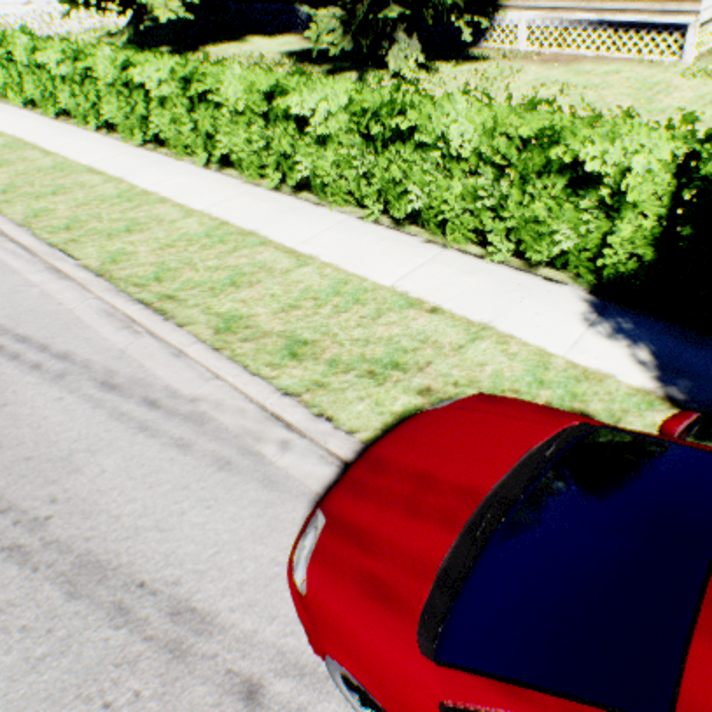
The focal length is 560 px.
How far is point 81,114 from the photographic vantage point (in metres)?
13.8

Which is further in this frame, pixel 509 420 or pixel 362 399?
pixel 362 399

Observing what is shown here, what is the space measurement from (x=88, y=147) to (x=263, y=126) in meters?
5.53

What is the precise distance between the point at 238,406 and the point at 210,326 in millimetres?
1310

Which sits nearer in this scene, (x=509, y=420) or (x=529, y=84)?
(x=509, y=420)

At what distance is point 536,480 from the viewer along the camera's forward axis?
9.88 ft

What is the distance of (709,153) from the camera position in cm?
443

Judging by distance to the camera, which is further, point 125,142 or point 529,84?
point 529,84

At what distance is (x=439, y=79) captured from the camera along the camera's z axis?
46.8ft

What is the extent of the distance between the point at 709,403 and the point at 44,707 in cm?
516

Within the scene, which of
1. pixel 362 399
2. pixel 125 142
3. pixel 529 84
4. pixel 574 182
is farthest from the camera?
pixel 529 84

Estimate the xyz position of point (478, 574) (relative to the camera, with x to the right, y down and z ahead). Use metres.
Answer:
(0.58, 1.01, 2.66)

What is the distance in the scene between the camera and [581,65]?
14.2 m

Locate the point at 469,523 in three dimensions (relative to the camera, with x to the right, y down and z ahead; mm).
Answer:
(597, 852, 2913)

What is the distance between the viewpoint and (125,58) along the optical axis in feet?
35.4

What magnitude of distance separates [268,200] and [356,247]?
92.6 inches

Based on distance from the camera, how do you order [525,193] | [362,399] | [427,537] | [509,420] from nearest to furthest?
[427,537], [509,420], [362,399], [525,193]

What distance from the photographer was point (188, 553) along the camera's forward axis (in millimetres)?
4353

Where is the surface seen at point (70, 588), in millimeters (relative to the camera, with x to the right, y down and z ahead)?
(-1950, 1593, 4287)

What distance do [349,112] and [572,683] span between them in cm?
723

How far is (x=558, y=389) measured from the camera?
490cm

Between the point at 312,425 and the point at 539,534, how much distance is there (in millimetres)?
2657

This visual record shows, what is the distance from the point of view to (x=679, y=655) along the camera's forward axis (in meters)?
1.92
